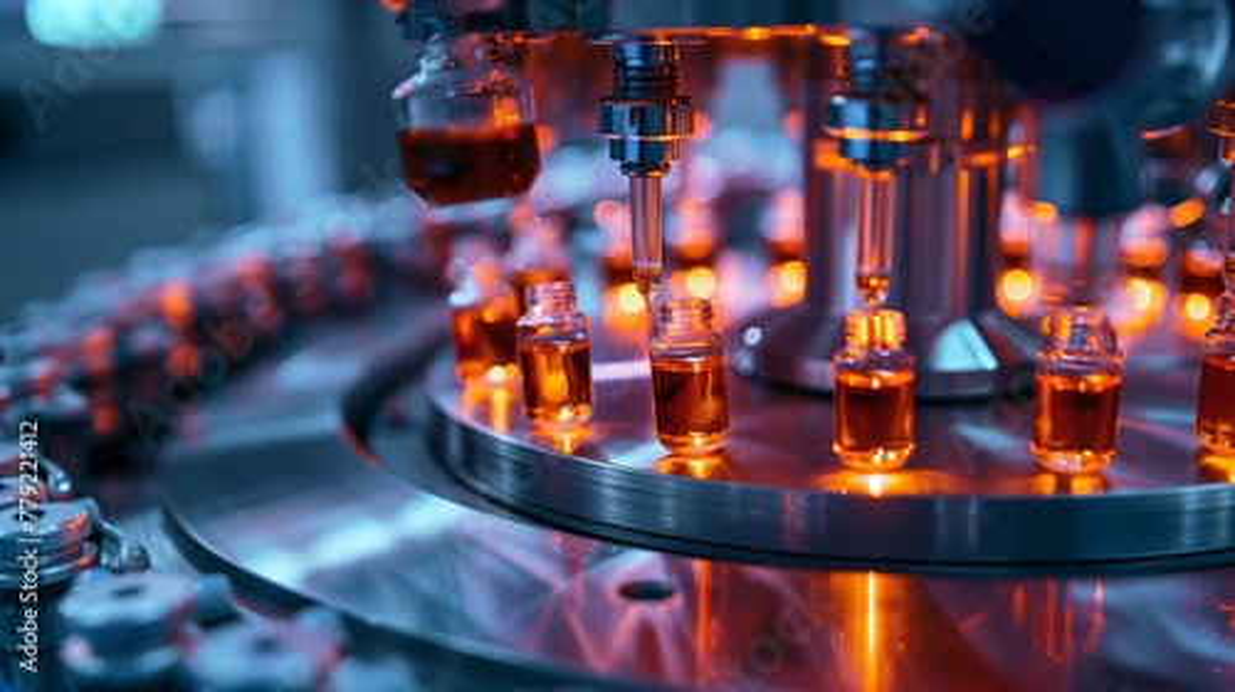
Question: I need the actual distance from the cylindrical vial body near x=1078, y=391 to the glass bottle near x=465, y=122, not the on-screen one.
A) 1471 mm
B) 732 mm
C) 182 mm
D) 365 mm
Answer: C

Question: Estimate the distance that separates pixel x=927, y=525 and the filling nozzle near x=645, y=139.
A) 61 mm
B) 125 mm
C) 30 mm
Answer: B

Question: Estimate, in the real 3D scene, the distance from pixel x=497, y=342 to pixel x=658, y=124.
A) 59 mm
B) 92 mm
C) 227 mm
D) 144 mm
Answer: D

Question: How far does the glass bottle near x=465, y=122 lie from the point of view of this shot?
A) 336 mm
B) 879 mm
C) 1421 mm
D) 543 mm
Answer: D

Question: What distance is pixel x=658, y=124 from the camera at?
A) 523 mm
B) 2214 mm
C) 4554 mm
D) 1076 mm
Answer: A

